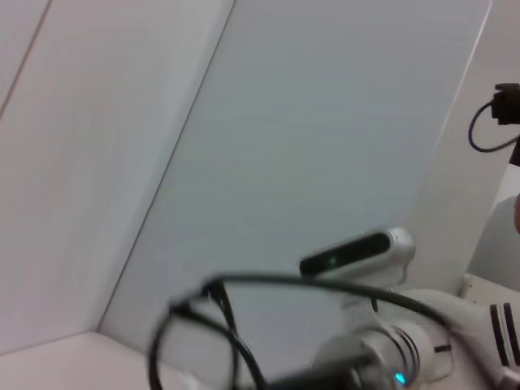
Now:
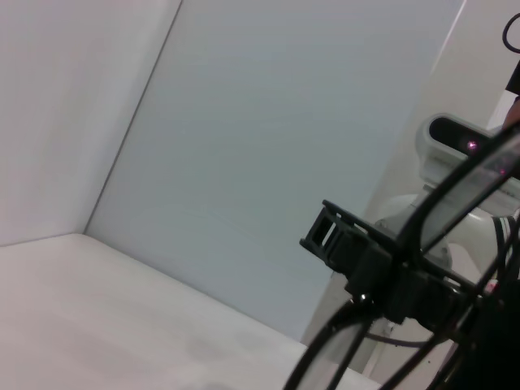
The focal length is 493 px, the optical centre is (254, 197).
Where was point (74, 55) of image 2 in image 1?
[91, 164]
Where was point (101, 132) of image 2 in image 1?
[115, 231]
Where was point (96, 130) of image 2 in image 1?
[110, 230]
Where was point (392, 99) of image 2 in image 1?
[395, 187]
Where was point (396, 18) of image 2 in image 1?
[391, 112]
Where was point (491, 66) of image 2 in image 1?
[491, 144]
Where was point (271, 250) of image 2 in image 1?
[286, 342]
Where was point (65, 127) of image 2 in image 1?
[81, 230]
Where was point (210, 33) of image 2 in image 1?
[217, 133]
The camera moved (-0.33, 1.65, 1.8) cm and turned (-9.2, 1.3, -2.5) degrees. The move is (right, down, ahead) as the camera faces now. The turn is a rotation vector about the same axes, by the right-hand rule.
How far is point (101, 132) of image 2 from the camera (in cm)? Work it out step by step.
In image 1: (115, 231)
Lens distortion: small
With the camera's turn undone = (115, 231) rotated by (9.2, -1.3, 2.5) degrees = (103, 145)
Parallax in y = 145 - 132 = 13 px
Pixels from centre = 145 - 197 = -52 px
Depth = (focal length × move down - pixels from centre × move ahead) / parallax = (493 × 1.65 - (-52) × 1.8) / 13 = (813.45 - (-93.6)) / 13 = 907.05 / 13 = 69.8 cm
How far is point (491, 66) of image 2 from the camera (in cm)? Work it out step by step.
In image 1: (491, 144)
Lens distortion: small
With the camera's turn undone = (491, 144) rotated by (9.2, -1.3, 2.5) degrees = (488, 73)
Parallax in y = 73 - 66 = 7 px, too small to triangulate
Depth by eye ≈ 164.1 cm
